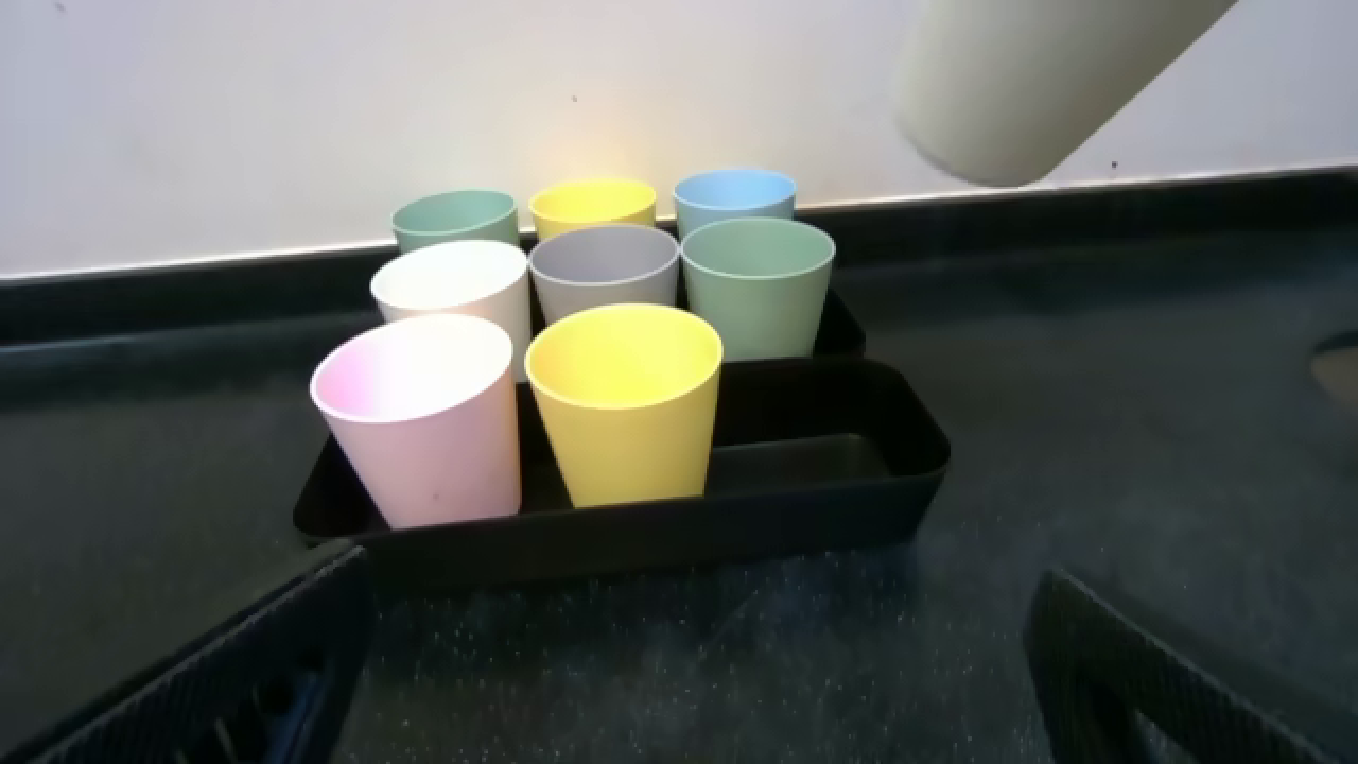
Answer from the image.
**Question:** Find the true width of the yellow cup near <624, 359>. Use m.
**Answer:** 0.063 m

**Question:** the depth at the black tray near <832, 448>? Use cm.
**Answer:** 33.6 cm

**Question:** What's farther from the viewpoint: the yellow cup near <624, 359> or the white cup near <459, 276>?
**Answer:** the white cup

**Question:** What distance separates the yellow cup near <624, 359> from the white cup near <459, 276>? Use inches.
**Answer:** 4.6 in

